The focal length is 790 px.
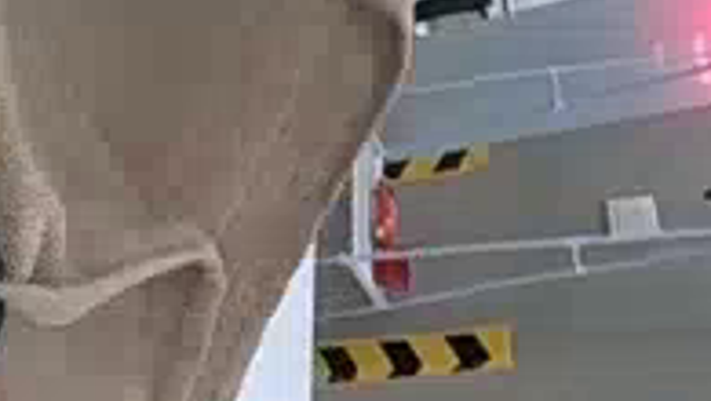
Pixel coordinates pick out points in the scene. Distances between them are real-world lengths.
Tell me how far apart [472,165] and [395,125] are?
0.29 meters

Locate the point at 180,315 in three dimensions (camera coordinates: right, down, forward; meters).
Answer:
(-0.076, 0.050, 0.335)

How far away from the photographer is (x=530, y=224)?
7.794 ft

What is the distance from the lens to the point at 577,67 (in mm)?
2575

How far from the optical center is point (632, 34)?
8.620 feet

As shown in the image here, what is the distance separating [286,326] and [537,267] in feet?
5.99

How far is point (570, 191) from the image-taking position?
2.39 m

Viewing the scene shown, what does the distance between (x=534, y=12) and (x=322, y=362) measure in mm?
1381

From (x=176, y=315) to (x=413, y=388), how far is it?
2.17 meters

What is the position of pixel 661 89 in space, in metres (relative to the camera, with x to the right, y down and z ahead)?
(0.890, -0.319, 2.485)

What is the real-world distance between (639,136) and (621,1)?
0.54 m

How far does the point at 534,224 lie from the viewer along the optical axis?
2.37 meters

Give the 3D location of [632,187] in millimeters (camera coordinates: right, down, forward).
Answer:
(770, -29, 2339)

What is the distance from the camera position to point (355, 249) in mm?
2087

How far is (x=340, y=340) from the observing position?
2.33 metres

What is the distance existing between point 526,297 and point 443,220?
373 millimetres

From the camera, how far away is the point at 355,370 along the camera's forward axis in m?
2.31

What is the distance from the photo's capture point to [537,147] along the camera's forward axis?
2.51 meters
